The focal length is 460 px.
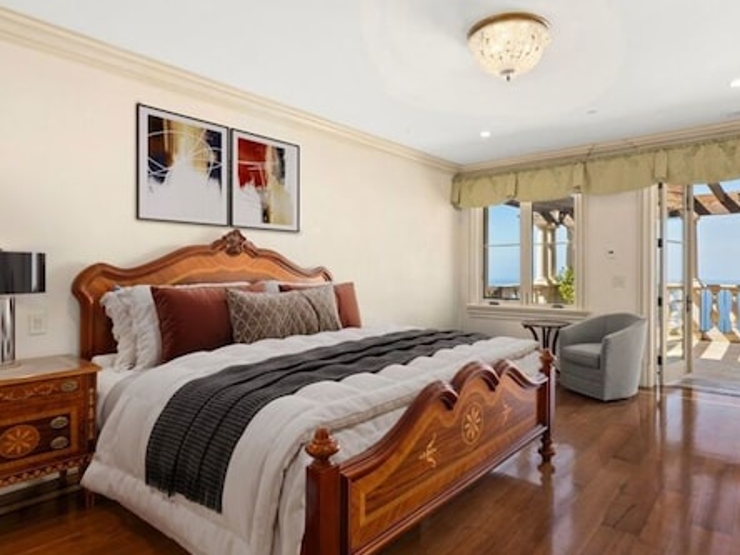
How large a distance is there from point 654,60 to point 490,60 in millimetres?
1137

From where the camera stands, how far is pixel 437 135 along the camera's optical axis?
4432 mm

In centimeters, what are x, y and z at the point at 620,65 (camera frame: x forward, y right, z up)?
(275, 160, 135)

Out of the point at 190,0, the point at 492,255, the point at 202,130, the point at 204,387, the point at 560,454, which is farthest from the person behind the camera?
the point at 492,255

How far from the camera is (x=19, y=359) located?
2.66 meters

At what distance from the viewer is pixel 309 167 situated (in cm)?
409

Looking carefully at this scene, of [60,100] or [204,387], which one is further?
[60,100]

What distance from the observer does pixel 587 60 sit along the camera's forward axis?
8.89 feet

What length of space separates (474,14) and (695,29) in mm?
1227

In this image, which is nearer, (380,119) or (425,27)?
(425,27)

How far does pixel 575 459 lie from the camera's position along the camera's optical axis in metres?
2.74

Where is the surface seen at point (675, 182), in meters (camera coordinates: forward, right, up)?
(3.97, 2.86, 0.89)

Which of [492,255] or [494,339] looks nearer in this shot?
[494,339]

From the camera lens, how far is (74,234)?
2.88m

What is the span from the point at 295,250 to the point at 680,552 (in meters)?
3.24

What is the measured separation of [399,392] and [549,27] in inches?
80.6

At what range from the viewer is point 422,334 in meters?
3.16

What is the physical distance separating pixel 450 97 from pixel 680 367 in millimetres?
3647

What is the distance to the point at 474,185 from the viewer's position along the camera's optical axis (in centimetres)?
544

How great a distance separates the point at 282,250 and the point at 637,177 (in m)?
3.40

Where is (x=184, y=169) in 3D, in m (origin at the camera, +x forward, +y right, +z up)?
(3.34, -1.24, 0.74)

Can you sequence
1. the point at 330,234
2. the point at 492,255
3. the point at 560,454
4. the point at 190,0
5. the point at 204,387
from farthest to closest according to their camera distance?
the point at 492,255 > the point at 330,234 > the point at 560,454 > the point at 190,0 > the point at 204,387

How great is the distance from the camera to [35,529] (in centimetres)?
231
